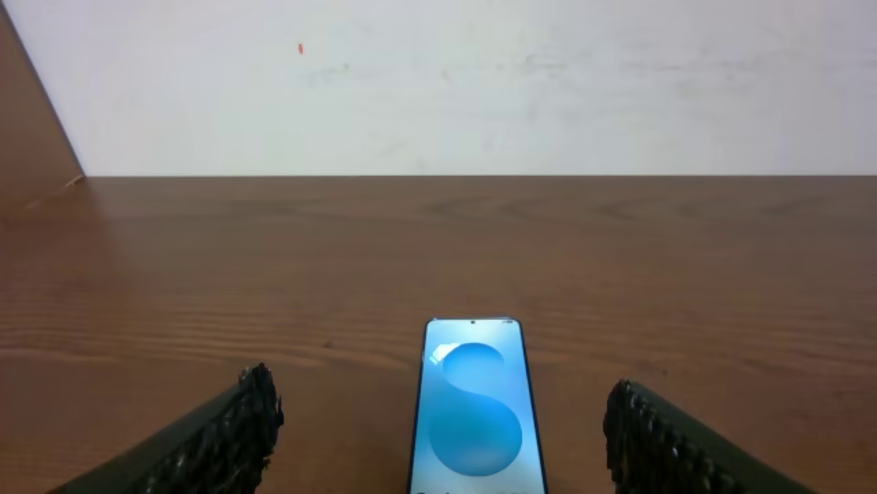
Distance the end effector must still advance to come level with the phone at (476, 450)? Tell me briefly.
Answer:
Still 109 mm.
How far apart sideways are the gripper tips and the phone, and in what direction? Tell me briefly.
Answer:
Close to 21 mm to the right.
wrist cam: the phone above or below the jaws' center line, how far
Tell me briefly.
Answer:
Estimate: 148 mm down.
